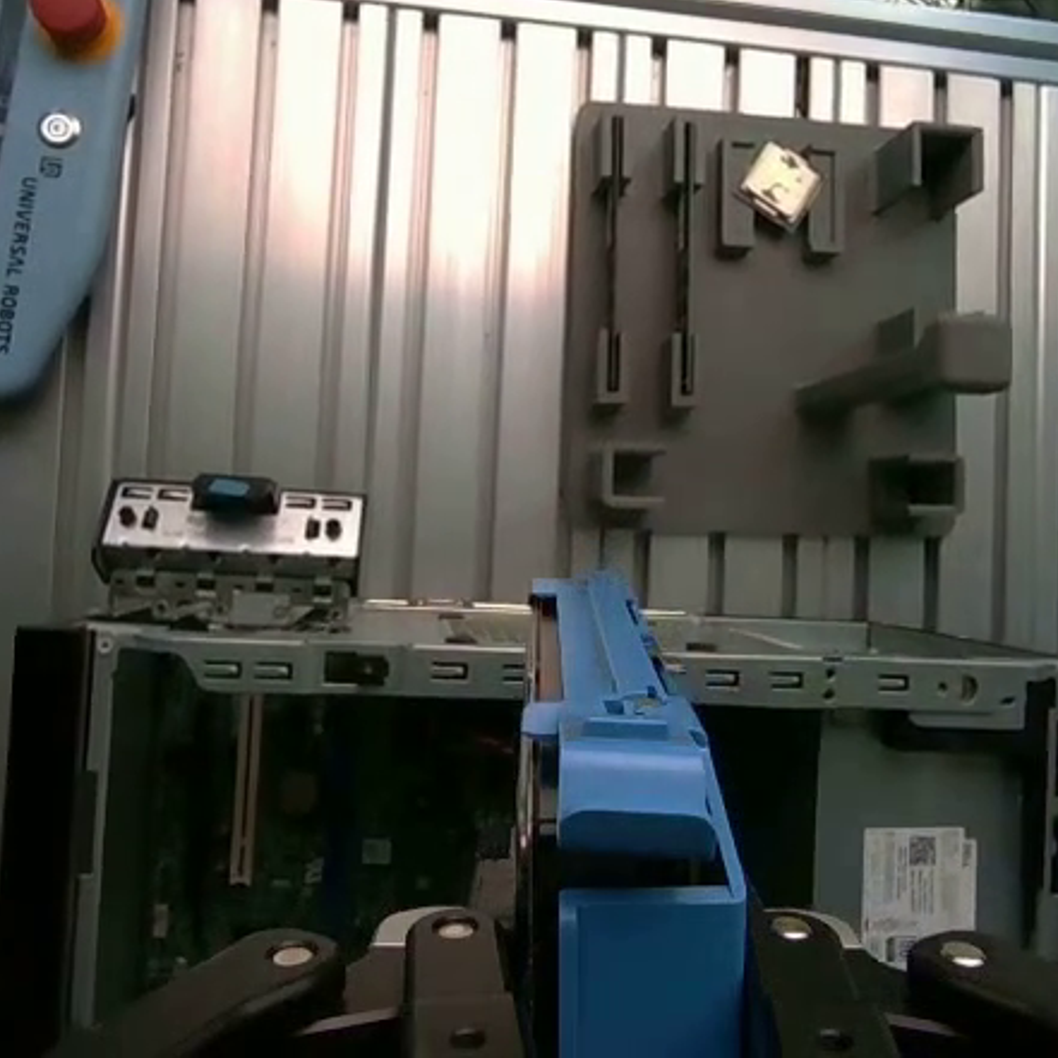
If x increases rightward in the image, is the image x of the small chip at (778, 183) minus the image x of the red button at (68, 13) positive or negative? positive
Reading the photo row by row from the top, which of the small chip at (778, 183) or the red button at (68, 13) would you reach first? the red button
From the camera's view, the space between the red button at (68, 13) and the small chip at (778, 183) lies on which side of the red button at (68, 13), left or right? right
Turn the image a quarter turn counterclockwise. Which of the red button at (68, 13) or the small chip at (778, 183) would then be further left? the red button
